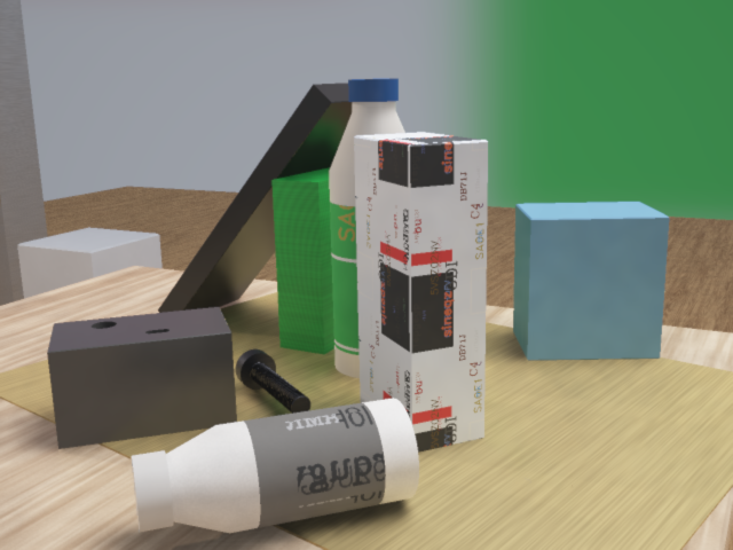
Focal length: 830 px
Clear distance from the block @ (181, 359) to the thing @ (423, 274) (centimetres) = 7.0 cm
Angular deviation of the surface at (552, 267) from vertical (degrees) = 0°
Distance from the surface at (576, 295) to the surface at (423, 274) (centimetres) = 17.3 cm
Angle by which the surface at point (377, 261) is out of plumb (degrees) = 0°
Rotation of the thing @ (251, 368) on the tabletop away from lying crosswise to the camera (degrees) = 61°
